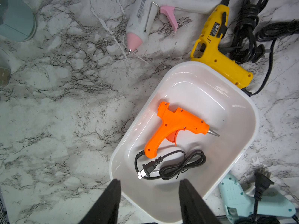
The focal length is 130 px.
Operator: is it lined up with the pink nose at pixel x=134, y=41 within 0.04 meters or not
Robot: No
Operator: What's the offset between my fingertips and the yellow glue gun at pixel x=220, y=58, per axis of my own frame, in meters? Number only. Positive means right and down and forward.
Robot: (+0.125, -0.071, +0.169)
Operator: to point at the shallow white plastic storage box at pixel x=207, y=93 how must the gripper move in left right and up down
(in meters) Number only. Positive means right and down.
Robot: (+0.114, -0.014)
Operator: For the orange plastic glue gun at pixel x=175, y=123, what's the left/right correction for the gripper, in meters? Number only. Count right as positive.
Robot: +0.052
